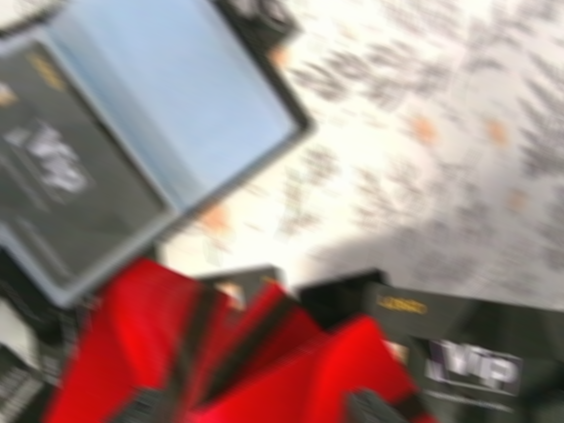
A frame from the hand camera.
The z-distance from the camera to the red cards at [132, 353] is 19.3 cm.
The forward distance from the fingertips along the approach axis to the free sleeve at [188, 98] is 13.9 cm.
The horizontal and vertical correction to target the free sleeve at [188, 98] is 3.0 cm left and 4.0 cm up.
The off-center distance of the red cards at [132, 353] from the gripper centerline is 5.0 cm left.
